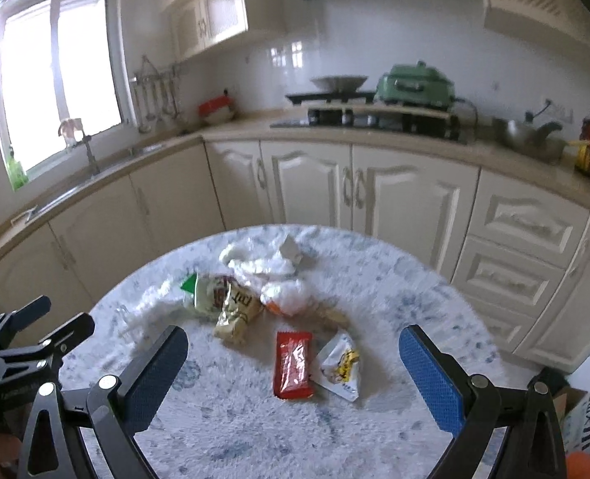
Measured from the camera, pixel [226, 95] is 1587 mm away.
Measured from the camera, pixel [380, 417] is 165 mm away.
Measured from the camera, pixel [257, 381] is 209 mm away.
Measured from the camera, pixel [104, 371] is 211 mm away.
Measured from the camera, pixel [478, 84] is 725 mm away.
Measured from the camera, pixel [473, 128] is 761 mm away.
